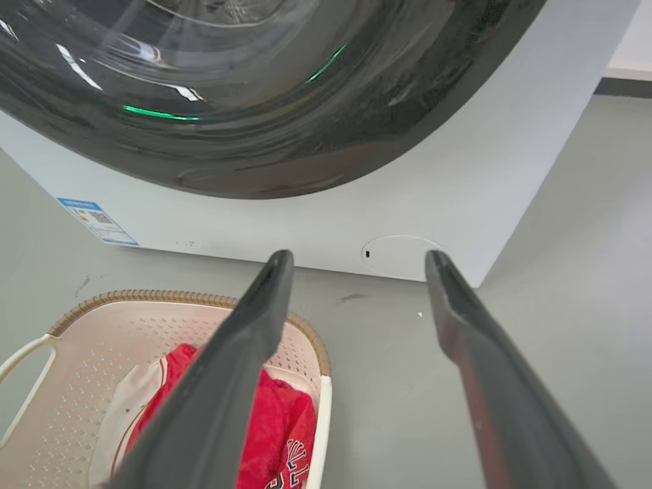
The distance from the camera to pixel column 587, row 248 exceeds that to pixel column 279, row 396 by 9cm.
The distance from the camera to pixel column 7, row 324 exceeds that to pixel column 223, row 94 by 27cm.
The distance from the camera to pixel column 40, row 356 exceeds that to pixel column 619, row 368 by 11cm.
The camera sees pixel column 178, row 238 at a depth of 51cm.
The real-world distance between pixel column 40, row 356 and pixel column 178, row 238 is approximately 24cm.
